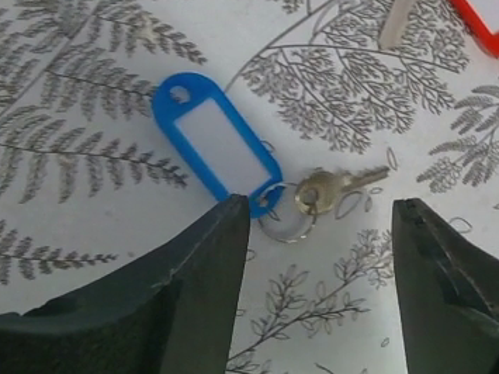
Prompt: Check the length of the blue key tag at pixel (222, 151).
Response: 4.9 cm.

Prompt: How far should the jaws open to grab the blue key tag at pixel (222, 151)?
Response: 2.1 cm.

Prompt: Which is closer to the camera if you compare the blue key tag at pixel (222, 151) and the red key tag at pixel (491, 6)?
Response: The blue key tag.

